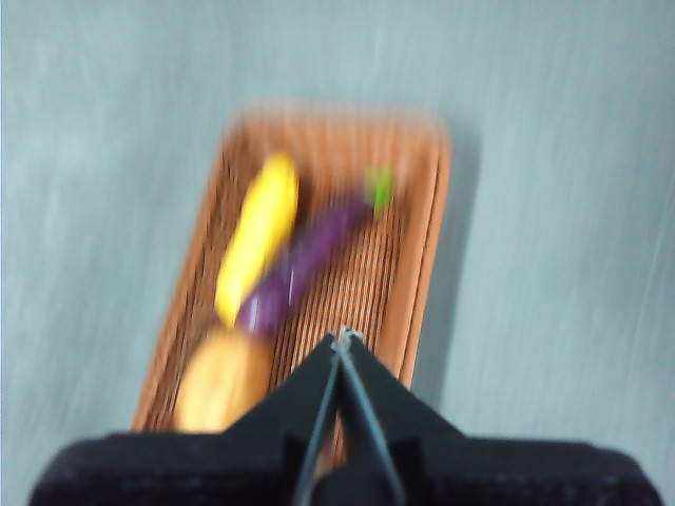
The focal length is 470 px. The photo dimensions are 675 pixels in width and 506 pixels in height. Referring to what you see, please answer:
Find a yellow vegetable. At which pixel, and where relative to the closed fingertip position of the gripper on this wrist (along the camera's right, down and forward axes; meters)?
(256, 236), offset (-0.069, -0.037, 0.233)

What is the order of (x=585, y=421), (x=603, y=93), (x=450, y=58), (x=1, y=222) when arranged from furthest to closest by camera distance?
(x=1, y=222)
(x=450, y=58)
(x=603, y=93)
(x=585, y=421)

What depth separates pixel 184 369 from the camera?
1.141 feet

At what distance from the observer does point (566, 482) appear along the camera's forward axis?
5.3cm

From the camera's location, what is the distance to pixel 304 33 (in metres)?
0.479

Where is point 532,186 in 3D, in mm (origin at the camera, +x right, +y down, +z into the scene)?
(153, -54, 393)

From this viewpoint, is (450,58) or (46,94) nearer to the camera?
(450,58)

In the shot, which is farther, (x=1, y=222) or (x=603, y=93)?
(x=1, y=222)

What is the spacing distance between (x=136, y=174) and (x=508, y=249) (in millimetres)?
357

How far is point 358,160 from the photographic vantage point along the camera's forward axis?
38.5 cm

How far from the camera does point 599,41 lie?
41.6cm

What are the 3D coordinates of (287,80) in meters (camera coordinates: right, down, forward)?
(-0.057, -0.168, 0.468)

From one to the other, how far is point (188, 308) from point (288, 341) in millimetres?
81

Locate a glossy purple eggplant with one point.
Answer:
[301, 266]

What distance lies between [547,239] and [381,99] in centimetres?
19.4

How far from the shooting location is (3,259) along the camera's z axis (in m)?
0.474

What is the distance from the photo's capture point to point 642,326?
1.137 feet

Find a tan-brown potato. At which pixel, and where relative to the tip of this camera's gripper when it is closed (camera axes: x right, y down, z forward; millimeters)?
[222, 382], offset (-84, 63, 191)

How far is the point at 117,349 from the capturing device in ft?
1.385

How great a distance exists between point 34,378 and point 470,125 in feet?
1.480
